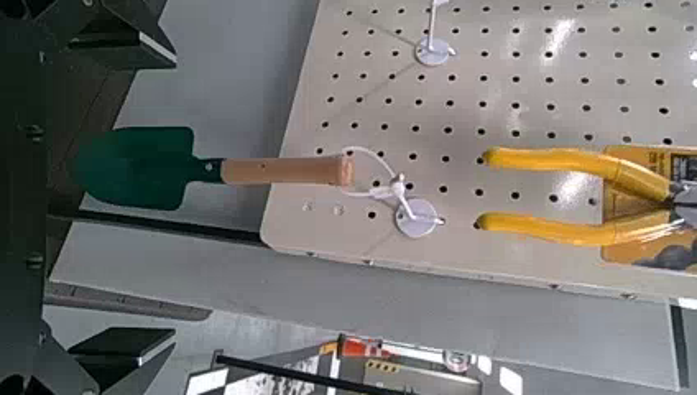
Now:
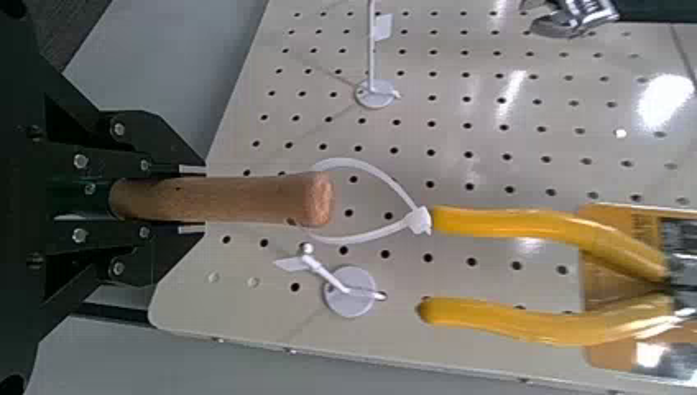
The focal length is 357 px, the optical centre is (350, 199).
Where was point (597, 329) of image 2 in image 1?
[611, 234]
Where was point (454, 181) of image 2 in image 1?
[502, 129]
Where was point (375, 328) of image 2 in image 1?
[437, 245]
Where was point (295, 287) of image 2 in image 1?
[372, 215]
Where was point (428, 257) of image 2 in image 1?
[479, 191]
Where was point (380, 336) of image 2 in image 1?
[441, 251]
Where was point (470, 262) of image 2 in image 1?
[514, 195]
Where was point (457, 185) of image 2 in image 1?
[505, 132]
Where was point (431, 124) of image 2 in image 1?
[483, 78]
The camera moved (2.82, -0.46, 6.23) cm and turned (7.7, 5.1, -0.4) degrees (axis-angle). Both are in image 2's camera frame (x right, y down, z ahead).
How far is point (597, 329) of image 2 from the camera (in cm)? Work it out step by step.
Same point in image 1: (611, 234)
Lens distortion: small
With the camera's turn undone = (611, 234) rotated by (-7.7, -5.1, 0.4) degrees = (570, 282)
Parallax in y = 282 − 329 = -47 px
Pixels from centre = 282 − 199 = 83 px
Depth = (focal length × move down − pixels from centre × move ahead) / parallax = (357 × (-0.46) − 83 × 6.23) / (-47) = (-164.22 − 517.09) / (-47) = -681.31 / (-47) = 14.5 cm
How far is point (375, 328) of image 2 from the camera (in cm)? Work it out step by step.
Same point in image 1: (437, 245)
Lens distortion: small
With the camera's turn undone = (437, 245) rotated by (-7.7, -5.1, 0.4) degrees = (405, 294)
Parallax in y = 294 − 328 = -34 px
Pixels from centre = 294 − 199 = 95 px
Depth = (focal length × move down − pixels from centre × move ahead) / parallax = (357 × (-0.46) − 95 × 6.23) / (-34) = (-164.22 − 591.85) / (-34) = -756.07 / (-34) = 22.2 cm
